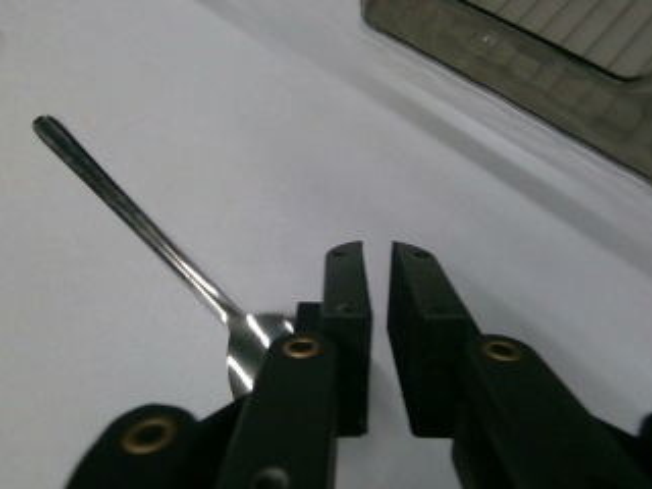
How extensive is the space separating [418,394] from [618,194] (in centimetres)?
11.9

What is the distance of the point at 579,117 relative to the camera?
0.489 feet

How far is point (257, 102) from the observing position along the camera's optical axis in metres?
0.185

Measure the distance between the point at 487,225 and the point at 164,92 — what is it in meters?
0.146

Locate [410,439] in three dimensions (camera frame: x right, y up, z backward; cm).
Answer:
(2.5, -5.6, -12.8)

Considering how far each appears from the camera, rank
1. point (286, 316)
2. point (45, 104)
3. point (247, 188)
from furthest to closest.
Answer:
point (45, 104) → point (247, 188) → point (286, 316)

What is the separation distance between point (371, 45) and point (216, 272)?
116 mm

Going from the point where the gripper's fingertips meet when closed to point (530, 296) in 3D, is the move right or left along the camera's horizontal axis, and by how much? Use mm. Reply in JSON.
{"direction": "right", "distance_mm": 54}

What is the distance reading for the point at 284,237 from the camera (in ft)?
0.522

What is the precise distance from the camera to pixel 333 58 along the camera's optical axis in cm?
19.0

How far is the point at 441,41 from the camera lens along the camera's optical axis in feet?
0.555

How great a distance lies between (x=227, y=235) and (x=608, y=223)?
131 mm

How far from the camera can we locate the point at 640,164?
146 mm

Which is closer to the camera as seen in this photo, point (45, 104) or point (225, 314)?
point (225, 314)

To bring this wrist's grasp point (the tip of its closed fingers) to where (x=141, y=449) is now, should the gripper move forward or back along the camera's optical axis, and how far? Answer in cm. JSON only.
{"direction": "back", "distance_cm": 5.9}

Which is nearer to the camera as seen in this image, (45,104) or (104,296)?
(104,296)

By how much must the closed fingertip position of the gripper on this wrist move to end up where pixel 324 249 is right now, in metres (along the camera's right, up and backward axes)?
(-0.011, 0.005, -0.043)

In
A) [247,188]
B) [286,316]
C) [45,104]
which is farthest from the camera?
[45,104]

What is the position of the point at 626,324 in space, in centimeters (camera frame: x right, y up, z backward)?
(9.1, -2.4, -13.1)

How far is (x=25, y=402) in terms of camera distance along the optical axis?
0.485 ft

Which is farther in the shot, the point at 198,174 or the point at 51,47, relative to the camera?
the point at 51,47

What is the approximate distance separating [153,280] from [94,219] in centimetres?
3.9

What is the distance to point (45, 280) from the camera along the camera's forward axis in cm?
16.5

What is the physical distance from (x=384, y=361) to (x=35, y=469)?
0.374ft

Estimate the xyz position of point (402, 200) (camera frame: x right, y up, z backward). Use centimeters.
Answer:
(2.7, 1.6, -15.9)

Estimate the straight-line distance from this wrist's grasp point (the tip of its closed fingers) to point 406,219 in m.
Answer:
0.049

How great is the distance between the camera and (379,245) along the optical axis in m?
0.153
